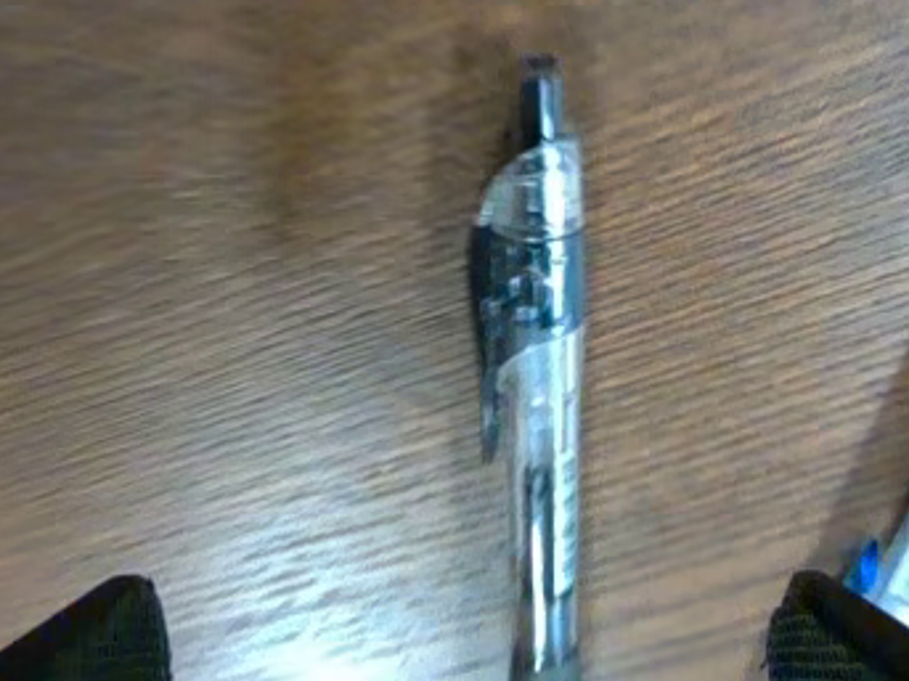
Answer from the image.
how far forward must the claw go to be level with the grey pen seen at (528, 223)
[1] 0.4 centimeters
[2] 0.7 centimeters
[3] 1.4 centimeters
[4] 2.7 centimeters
4
